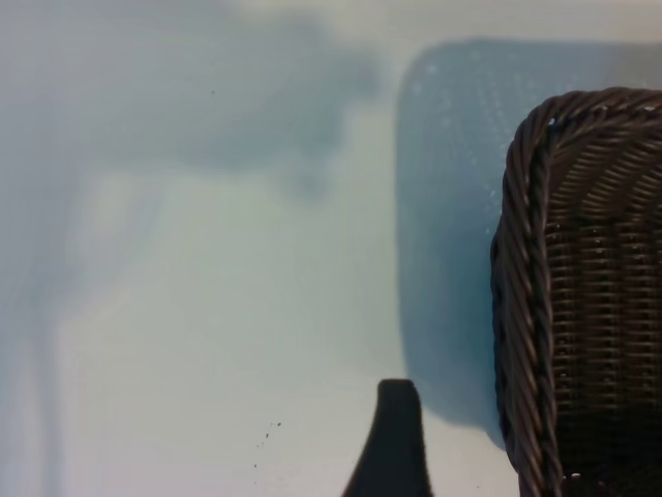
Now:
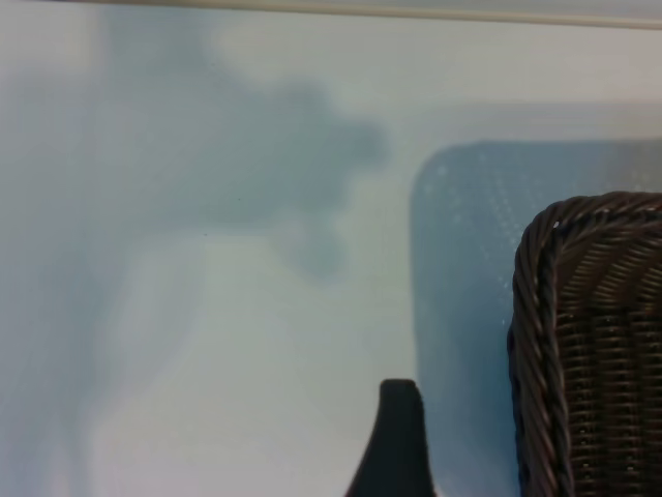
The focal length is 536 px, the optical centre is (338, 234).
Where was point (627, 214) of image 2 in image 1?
[626, 112]
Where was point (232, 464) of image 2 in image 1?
[203, 372]
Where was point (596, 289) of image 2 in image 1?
[585, 197]
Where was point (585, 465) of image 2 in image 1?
[563, 375]
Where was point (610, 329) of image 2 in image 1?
[597, 240]
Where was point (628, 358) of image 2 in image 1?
[613, 270]
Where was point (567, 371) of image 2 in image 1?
[551, 278]
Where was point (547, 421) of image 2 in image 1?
[530, 326]
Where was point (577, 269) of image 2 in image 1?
[569, 175]
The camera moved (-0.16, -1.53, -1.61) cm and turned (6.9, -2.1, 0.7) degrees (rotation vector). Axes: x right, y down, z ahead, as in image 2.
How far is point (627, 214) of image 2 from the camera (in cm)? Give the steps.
Same point in image 1: (626, 112)
Lens distortion: small
Corrected for the turn = (626, 112) rotated by (-6.9, 2.1, -0.7) degrees = (644, 173)
Disparity in y = 173 - 214 = -41 px
Pixels from centre = 173 - 234 = -61 px
Depth = (focal length * move down - pixels from centre * move ahead) / disparity = (536 * (-1.53) - (-61) * (-1.61)) / (-41) = (-820.08 - 98.21) / (-41) = -918.29 / (-41) = 22.4 cm
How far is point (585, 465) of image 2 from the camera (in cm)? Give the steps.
Same point in image 1: (563, 375)
Lens distortion: small
Corrected for the turn = (563, 375) rotated by (-6.9, 2.1, -0.7) degrees = (598, 447)
Disparity in y = 447 - 465 = -18 px
Pixels from centre = 447 - 234 = 213 px
Depth = (focal length * move down - pixels from centre * move ahead) / disparity = (536 * (-1.53) - 213 * (-1.61)) / (-18) = (-820.08 - (-342.93)) / (-18) = -477.15 / (-18) = 26.5 cm
